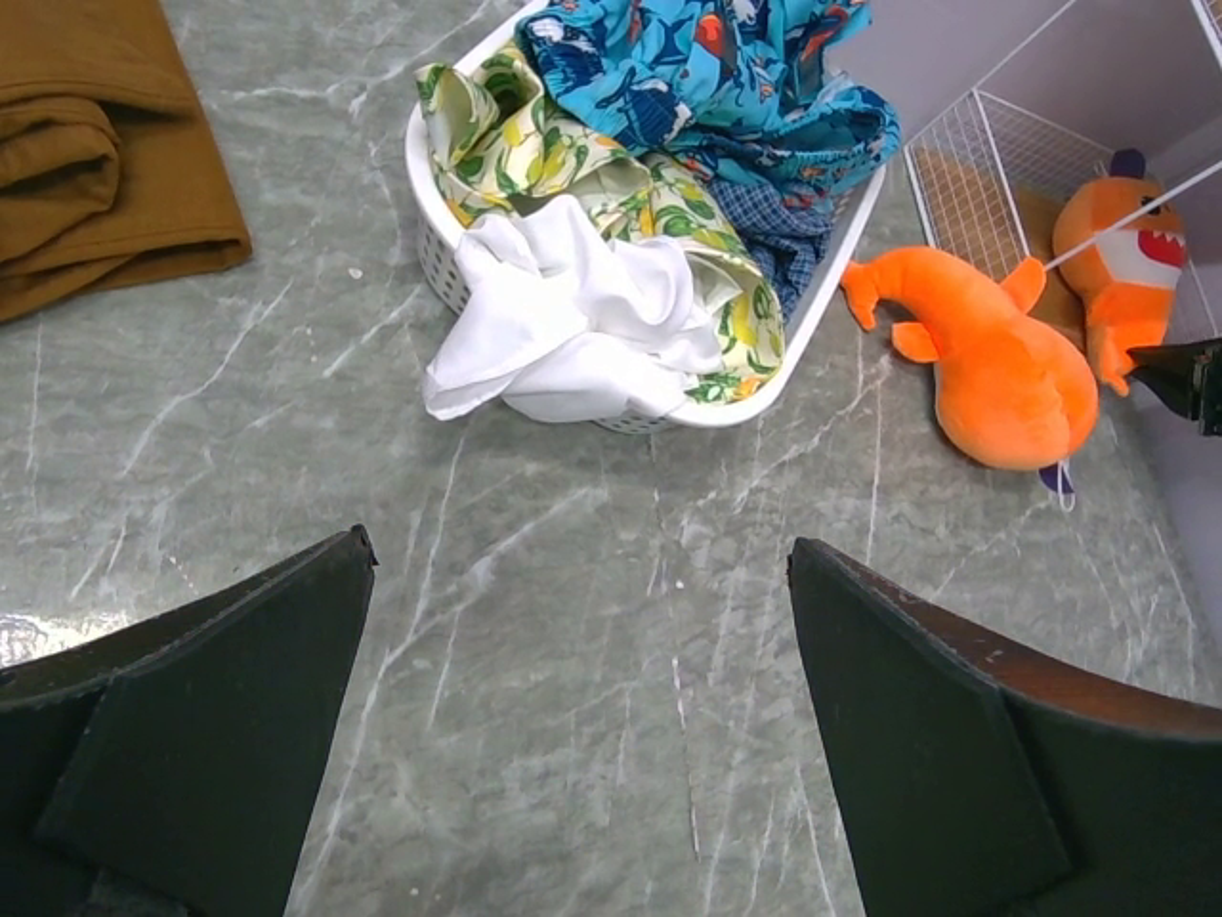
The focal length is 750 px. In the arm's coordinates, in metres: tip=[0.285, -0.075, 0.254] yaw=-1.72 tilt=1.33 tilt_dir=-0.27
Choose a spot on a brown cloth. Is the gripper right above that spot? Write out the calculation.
Brown cloth: at (117, 195)
Going straight down, the gripper lands at: (358, 688)
Error right in the image: about -0.146 m
Error up in the image: about 0.202 m
Image right, in the arm's axes = (cos(yaw), sin(yaw)) = (cos(-1.72), sin(-1.72)) = (-0.149, -0.989)
Image up, in the arm's axes = (-sin(yaw), cos(yaw)) = (0.989, -0.149)
Move = error right * image right + error up * image up = -0.146 * (-0.149, -0.989) + 0.202 * (0.989, -0.149) = (0.222, 0.114) m
Goal = tip + move = (0.285, -0.075) + (0.222, 0.114) = (0.507, 0.039) m
Length of the move = sqrt(0.222^2 + 0.114^2) = 0.250 m
Lined up (within 0.02 m)? 0.250 >= 0.02, so no
